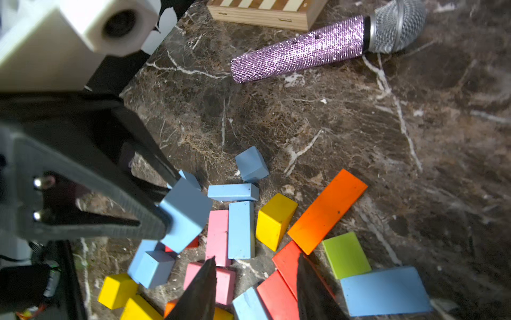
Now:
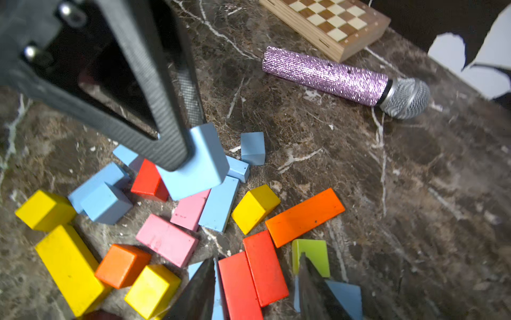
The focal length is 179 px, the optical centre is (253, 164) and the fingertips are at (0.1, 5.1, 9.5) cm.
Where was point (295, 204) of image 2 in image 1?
[313, 200]
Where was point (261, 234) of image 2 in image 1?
[287, 247]
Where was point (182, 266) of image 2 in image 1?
[229, 301]
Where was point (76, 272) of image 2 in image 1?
out of view
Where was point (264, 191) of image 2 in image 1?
[276, 202]
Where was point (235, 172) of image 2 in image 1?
[242, 196]
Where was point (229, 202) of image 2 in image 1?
[248, 225]
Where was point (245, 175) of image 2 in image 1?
[253, 195]
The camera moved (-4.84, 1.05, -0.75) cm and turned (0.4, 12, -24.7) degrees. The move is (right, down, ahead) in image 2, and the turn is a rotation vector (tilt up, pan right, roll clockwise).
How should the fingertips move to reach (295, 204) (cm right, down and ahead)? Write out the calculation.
Same point in image 1: (313, 200)
Lens distortion: small
Corrected for the turn = (313, 200) rotated by (-0.4, -12, 24.7) degrees = (255, 213)
Disparity in x = 255 - 295 = -40 px
Pixels from centre = 255 - 253 = 2 px
Depth = (focal length * move right - pixels from centre * move ahead) / disparity = (179 * (-4.84) - 2 * (-0.75)) / (-40) = (-866.36 - (-1.5)) / (-40) = -864.86 / (-40) = 21.6 cm
Right of the camera: about 5.1 cm
Down from the camera: about 4.5 cm
Offset = (right, down, depth) - fingertips = (5.1, 4.5, 21.6) - (0.1, 5.1, 9.5) = (5.0, -0.6, 12.1) cm
Would closing now pinch that exact spot? no
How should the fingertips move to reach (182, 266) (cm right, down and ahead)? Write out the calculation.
Same point in image 1: (229, 301)
Lens distortion: small
Corrected for the turn = (229, 301) rotated by (-0.4, -12, 24.7) degrees = (128, 282)
Disparity in x = 128 - 182 = -54 px
Pixels from centre = 128 - 253 = -125 px
Depth = (focal length * move right - pixels from centre * move ahead) / disparity = (179 * (-4.84) - (-125) * (-0.75)) / (-54) = (-866.36 - 93.75) / (-54) = -960.11 / (-54) = 17.8 cm
Right of the camera: about -7.0 cm
Down from the camera: about 9.4 cm
Offset = (right, down, depth) - fingertips = (-7.0, 9.4, 17.8) - (0.1, 5.1, 9.5) = (-7.1, 4.3, 8.3) cm
Would closing now pinch that exact spot? no
